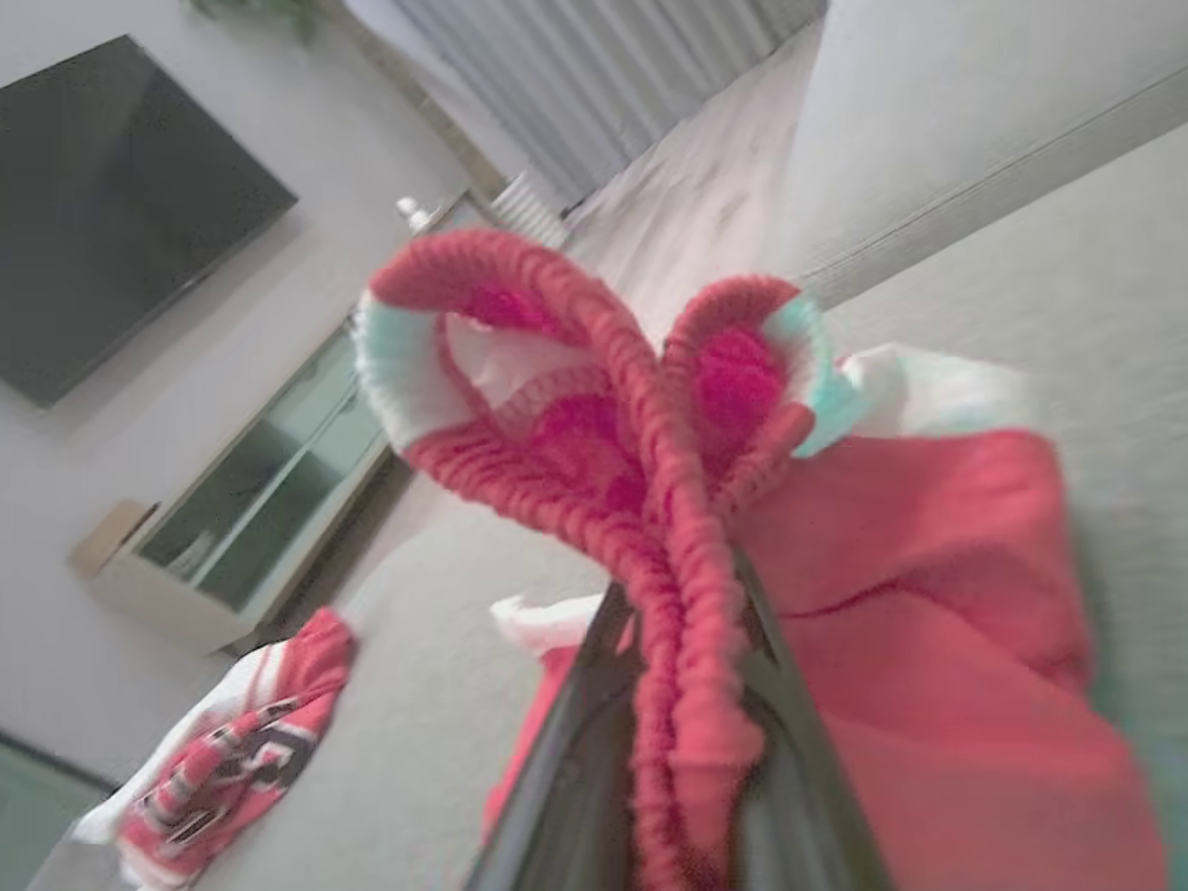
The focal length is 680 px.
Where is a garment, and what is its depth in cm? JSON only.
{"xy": [228, 758], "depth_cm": 40.6}
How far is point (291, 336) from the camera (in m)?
2.444
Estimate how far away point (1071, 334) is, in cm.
21.3
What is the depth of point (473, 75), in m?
3.509
